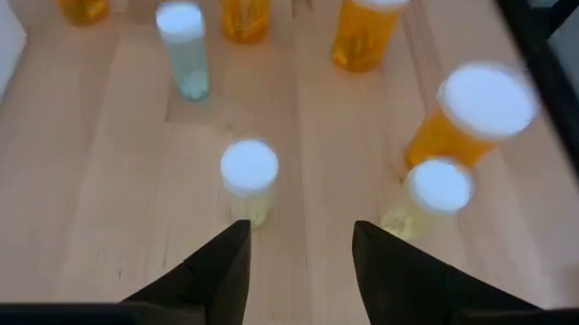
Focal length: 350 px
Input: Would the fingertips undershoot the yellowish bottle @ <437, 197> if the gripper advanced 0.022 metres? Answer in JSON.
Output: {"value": true}
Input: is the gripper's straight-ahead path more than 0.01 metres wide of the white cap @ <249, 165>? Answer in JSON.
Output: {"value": true}
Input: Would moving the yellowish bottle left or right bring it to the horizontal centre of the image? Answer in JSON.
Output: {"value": "left"}
